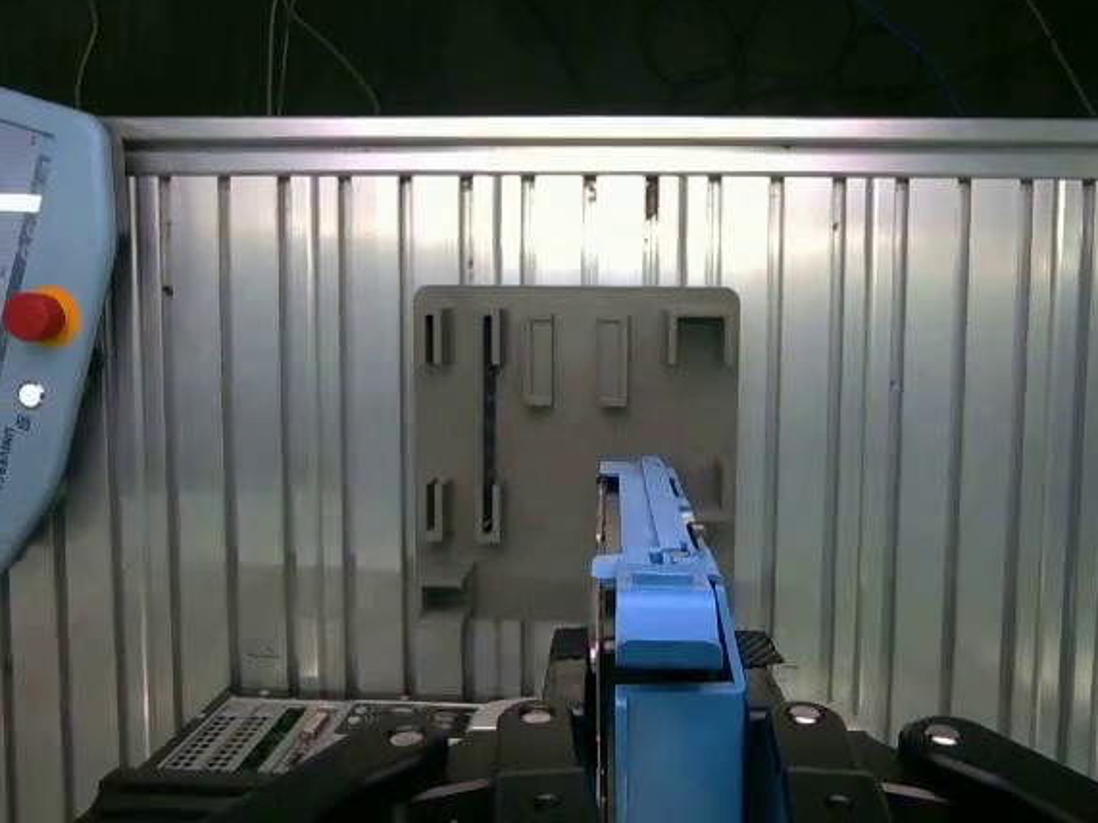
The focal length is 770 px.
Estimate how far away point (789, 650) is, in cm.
50.2
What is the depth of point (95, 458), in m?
0.507
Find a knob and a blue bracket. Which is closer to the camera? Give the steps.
Knob: pixel (37, 318), depth: about 43.8 cm
Blue bracket: pixel (681, 718), depth: about 12.3 cm
Depths: 12.3 < 43.8
Closer: blue bracket
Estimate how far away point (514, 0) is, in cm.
129.9
